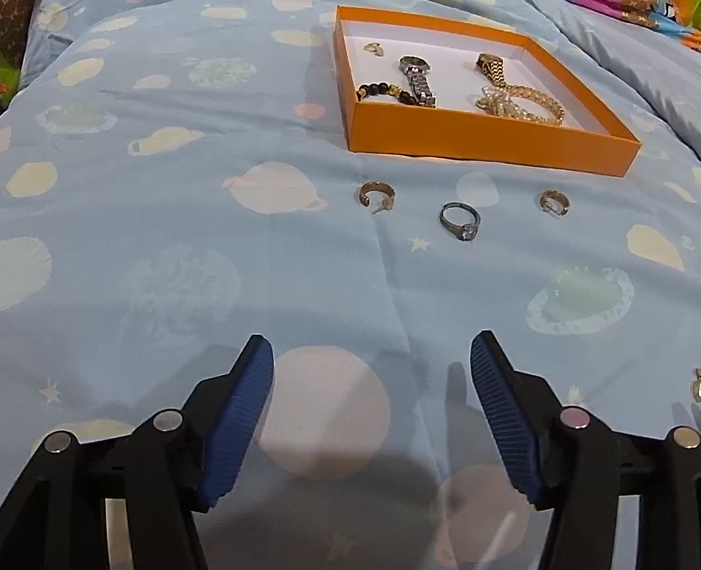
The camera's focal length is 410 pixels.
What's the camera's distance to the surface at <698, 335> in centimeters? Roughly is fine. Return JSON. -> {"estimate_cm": 16}
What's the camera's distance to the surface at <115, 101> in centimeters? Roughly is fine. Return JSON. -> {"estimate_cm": 23}
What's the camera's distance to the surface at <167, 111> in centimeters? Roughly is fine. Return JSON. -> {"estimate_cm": 23}
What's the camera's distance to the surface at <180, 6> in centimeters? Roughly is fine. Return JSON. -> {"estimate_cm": 36}
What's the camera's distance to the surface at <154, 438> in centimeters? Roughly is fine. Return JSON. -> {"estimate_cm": 7}
